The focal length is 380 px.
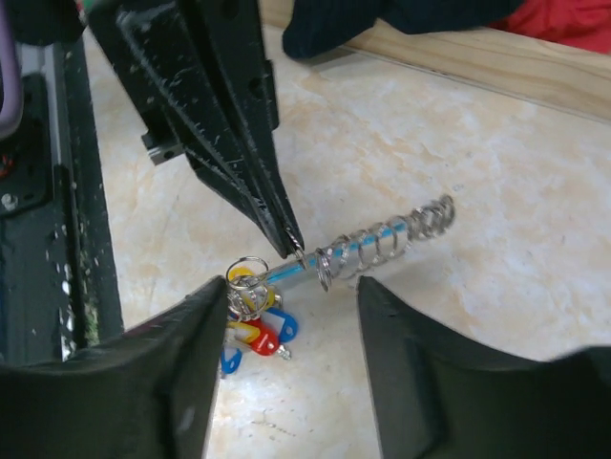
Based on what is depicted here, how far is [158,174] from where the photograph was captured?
1.226ft

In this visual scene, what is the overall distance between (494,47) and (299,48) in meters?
0.187

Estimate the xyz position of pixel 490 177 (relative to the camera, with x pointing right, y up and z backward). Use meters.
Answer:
(0.163, 0.049, -0.329)

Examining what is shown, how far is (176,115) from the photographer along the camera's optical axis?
0.573 feet

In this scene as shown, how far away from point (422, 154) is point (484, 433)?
31.9 centimetres

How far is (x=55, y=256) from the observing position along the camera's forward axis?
345 millimetres

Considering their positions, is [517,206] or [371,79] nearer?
[517,206]

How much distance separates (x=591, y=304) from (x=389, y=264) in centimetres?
14.9

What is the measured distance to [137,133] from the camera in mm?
401

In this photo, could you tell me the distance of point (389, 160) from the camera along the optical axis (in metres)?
0.348

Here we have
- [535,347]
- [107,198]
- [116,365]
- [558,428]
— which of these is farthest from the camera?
[107,198]

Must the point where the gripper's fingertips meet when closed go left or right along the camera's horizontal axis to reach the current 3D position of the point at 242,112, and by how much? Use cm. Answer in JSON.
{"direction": "left", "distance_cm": 2.4}

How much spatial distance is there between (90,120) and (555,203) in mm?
485

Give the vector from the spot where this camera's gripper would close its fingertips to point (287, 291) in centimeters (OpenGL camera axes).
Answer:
(-1.1, -2.8, -15.7)

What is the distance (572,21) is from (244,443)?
444mm

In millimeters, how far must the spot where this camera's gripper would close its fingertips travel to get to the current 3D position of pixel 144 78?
109

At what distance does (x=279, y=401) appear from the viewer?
271 millimetres

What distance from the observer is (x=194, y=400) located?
0.315 feet

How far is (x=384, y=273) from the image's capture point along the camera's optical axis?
302 mm

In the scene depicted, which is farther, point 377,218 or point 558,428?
point 377,218

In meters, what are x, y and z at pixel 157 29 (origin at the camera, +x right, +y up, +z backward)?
(-0.054, 0.073, -0.134)

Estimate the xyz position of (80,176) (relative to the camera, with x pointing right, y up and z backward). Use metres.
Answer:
(-0.247, 0.062, -0.408)

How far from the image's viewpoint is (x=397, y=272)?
0.991 feet

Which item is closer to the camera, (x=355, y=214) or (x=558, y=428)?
(x=558, y=428)

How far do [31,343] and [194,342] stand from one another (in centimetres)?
30.1

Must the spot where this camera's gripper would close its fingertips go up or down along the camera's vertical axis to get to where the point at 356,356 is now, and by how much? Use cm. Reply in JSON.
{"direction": "down", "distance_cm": 7.2}

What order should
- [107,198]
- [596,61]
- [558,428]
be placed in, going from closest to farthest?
1. [558,428]
2. [596,61]
3. [107,198]
